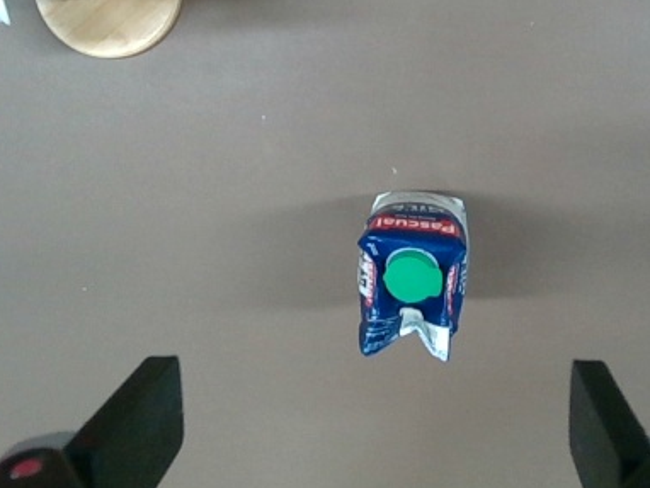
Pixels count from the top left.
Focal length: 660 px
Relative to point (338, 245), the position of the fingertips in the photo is lower.
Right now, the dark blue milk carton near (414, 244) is 9.5 inches from the gripper tips.
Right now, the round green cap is 9.3 inches from the gripper tips.
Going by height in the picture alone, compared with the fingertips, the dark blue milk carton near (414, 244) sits higher.
